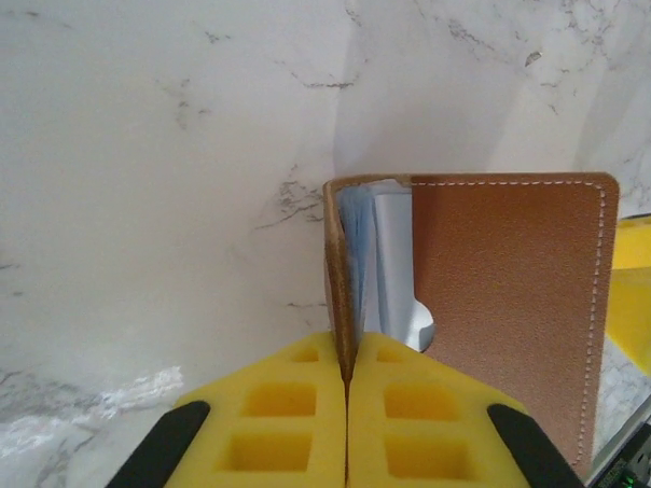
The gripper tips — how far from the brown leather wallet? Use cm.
around 6.5 cm
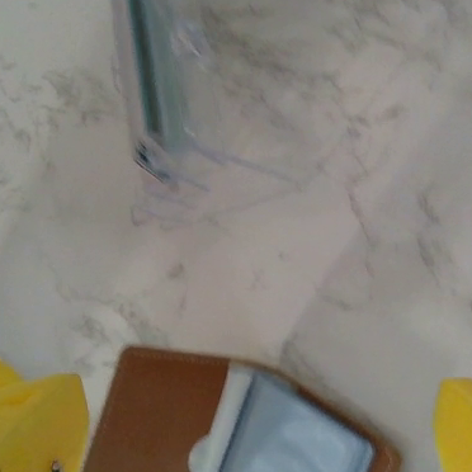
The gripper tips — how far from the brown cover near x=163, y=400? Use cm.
around 15.8 cm
